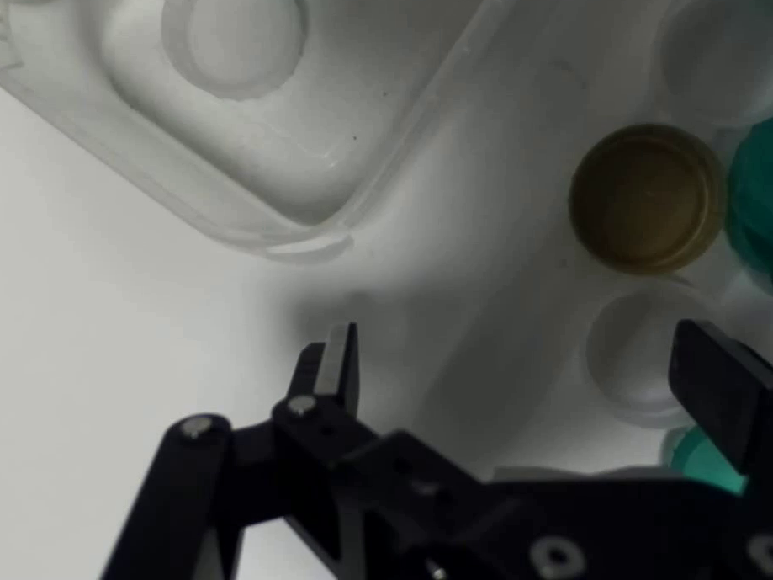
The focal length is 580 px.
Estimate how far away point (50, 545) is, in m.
0.20
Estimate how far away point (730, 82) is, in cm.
15.4
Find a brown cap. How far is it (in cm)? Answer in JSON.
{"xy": [649, 181], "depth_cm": 15.7}
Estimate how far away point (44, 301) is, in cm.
19.4
